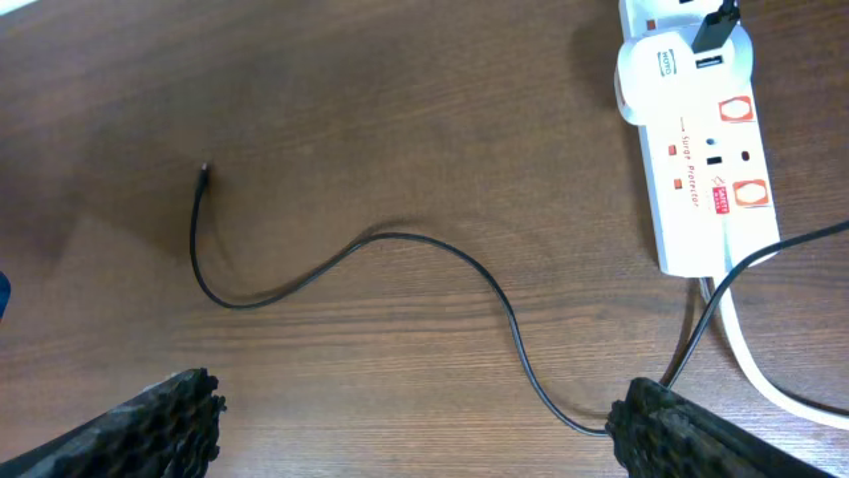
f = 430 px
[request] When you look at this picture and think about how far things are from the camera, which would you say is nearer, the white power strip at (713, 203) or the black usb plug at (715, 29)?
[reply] The black usb plug
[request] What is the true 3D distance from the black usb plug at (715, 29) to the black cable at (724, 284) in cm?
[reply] Approximately 14.9 cm
